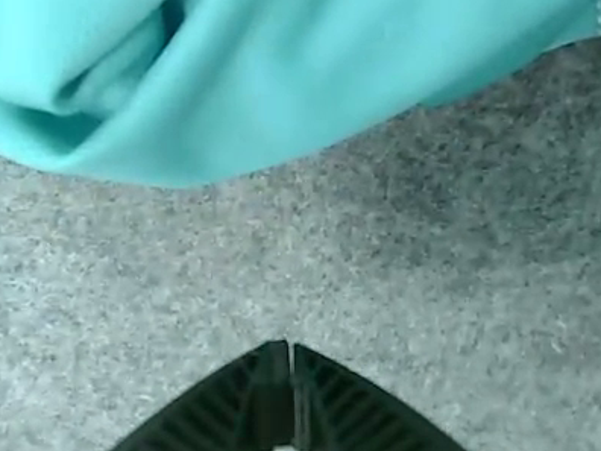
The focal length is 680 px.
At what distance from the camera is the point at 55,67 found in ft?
0.351

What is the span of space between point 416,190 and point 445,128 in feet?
0.052

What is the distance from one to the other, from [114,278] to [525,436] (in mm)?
111

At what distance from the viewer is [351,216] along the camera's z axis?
0.538 ft

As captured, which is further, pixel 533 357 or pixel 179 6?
pixel 533 357

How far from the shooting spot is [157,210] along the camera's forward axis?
17.0 centimetres

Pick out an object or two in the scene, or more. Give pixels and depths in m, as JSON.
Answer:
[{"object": "crumpled teal shirt", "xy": [270, 15], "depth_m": 0.118}]

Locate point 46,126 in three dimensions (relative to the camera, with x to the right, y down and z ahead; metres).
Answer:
(-0.043, -0.017, 0.119)

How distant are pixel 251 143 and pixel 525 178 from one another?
67 millimetres

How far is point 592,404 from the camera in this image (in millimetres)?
166

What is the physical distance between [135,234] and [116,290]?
16mm

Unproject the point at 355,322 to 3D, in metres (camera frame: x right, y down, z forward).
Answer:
(0.014, 0.024, 0.169)

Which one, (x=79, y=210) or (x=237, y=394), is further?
(x=79, y=210)

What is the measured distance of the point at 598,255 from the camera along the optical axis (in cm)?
15.8

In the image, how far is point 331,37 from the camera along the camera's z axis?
0.123 m

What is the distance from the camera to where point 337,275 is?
167 mm

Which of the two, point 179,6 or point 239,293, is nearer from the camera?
point 179,6

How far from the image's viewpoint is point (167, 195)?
0.554ft
